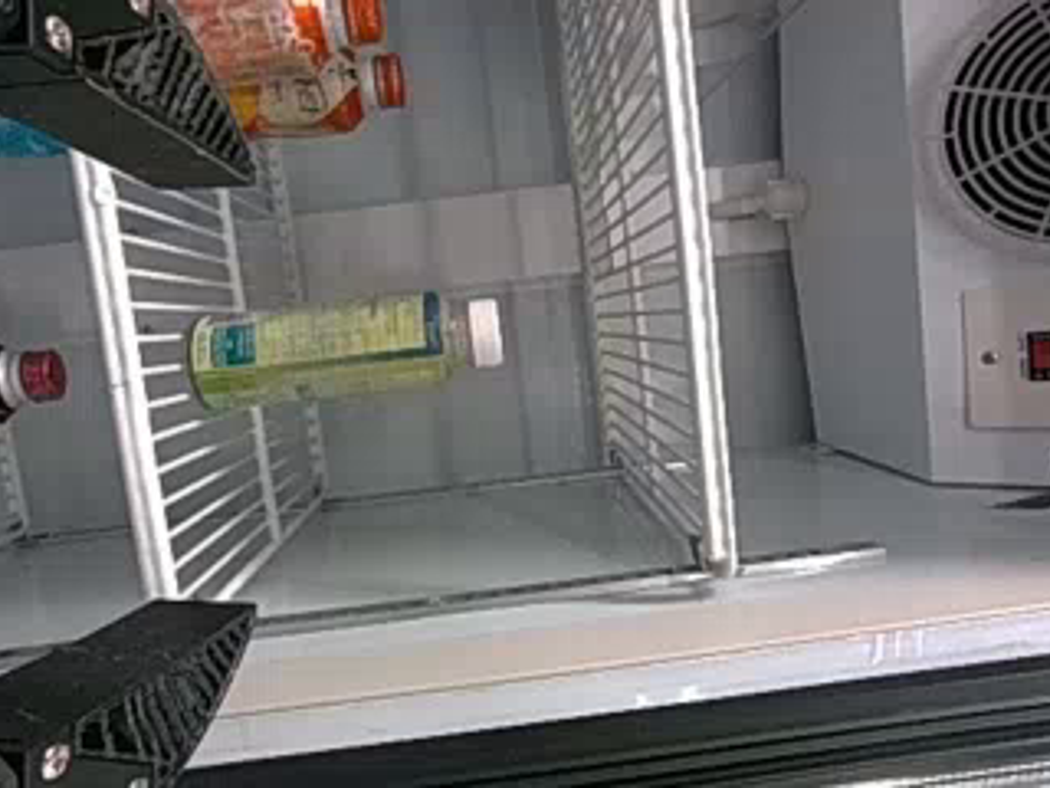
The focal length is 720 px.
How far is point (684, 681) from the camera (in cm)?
30.3
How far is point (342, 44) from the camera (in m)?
0.407
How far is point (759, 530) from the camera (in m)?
0.458
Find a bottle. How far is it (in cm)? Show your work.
Position in the image: (372, 346)
Endpoints: (193, 368), (499, 330)
Size in pixels = √((499 − 193)² + (368 − 330)²) = 308 px
Real size ≈ 17.3 cm
Distance = focal length × real size / size in pixels = 720 × 17.3 / 308 = 40.4 cm
